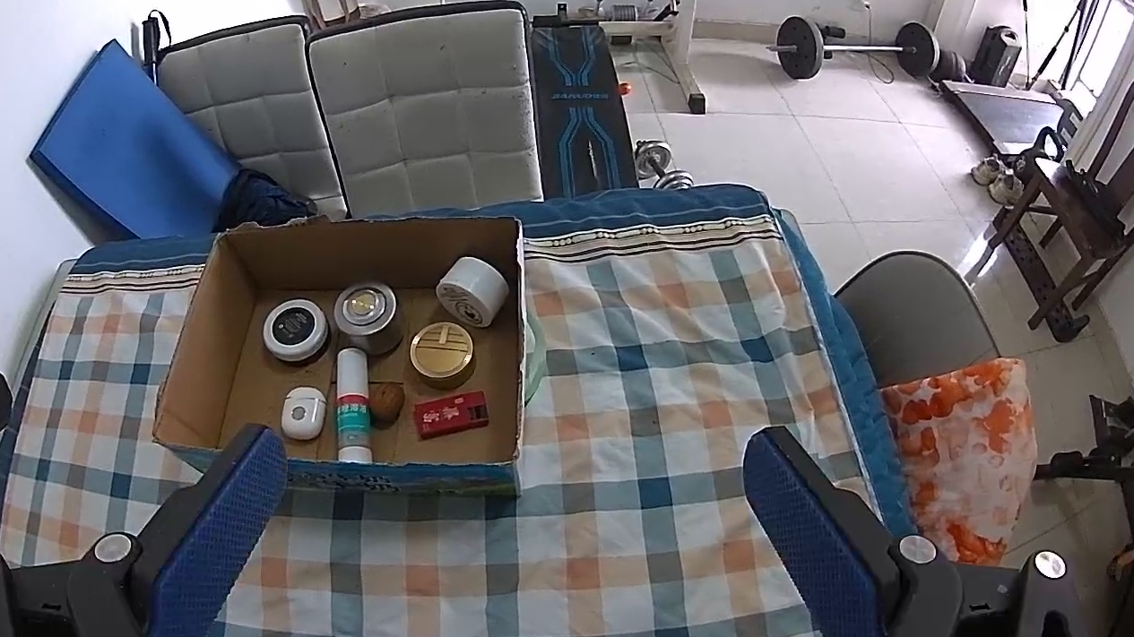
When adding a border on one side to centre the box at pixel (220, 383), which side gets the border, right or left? left
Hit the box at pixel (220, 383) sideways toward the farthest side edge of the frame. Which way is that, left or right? right
